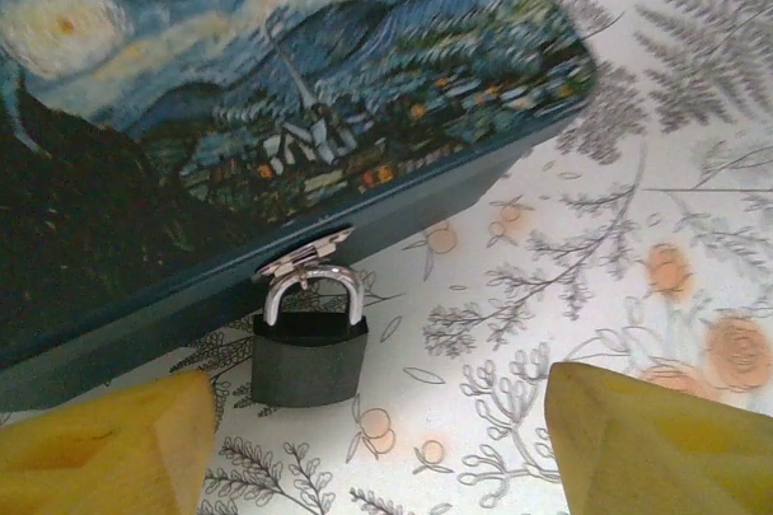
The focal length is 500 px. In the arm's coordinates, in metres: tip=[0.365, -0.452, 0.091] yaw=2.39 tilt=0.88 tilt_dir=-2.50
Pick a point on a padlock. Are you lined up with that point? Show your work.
Padlock: pixel (310, 343)
Going straight down, the gripper lands at: (340, 403)
Error right in the picture ≈ -0.011 m
Error up in the picture ≈ 0.015 m
Picture right, in the arm's axes = (cos(yaw), sin(yaw)) = (cos(2.39), sin(2.39)) = (-0.731, 0.683)
Picture up, in the arm's axes = (-sin(yaw), cos(yaw)) = (-0.683, -0.731)
Move = error right × picture right + error up × picture up = -0.011 × (-0.731, 0.683) + 0.015 × (-0.683, -0.731) = (-0.002, -0.018) m
Target = tip + move = (0.365, -0.452) + (-0.002, -0.018) = (0.363, -0.470) m
Length of the move = √((-0.002)² + (-0.018)²) = 0.018 m
Lined up (within 0.02 m)? 0.018 < 0.02, so yes
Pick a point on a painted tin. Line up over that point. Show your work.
Painted tin: pixel (214, 96)
Going straight down, the gripper lands at: (340, 403)
Error right in the picture ≈ -0.036 m
Error up in the picture ≈ 0.057 m
Picture right, in the arm's axes = (cos(yaw), sin(yaw)) = (cos(2.39), sin(2.39)) = (-0.731, 0.683)
Picture up, in the arm's axes = (-sin(yaw), cos(yaw)) = (-0.683, -0.731)
Move = error right × picture right + error up × picture up = -0.036 × (-0.731, 0.683) + 0.057 × (-0.683, -0.731) = (-0.013, -0.066) m
Target = tip + move = (0.365, -0.452) + (-0.013, -0.066) = (0.352, -0.518) m
Length of the move = √((-0.013)² + (-0.066)²) = 0.067 m
Lined up to begin with (within 0.02 m)? 0.067 ≥ 0.02, so no
